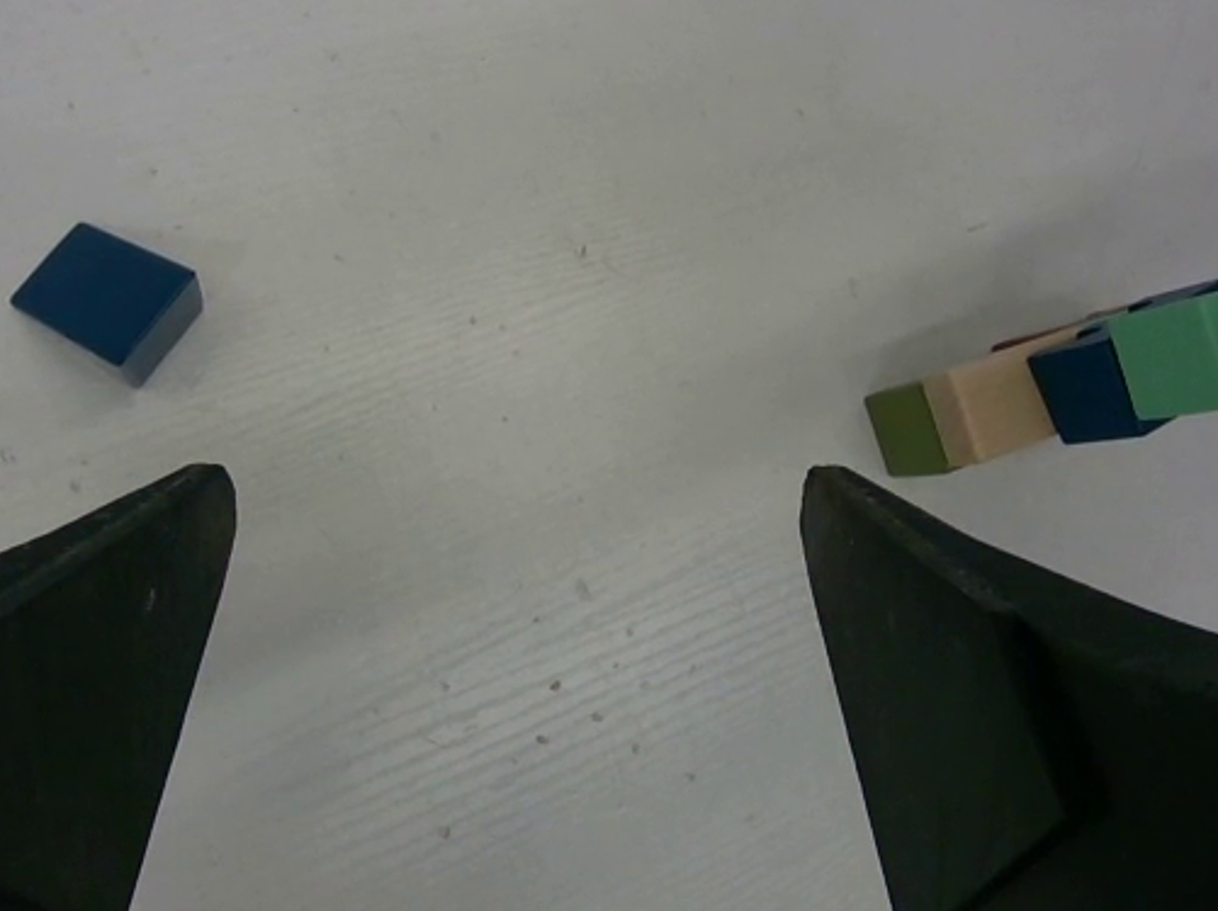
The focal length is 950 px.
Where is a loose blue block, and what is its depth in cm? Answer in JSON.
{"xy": [108, 300], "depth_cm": 23.6}
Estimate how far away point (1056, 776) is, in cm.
7.4
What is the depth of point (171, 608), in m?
0.127
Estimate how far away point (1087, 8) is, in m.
0.405
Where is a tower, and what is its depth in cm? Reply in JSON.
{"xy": [1129, 370], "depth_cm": 27.8}
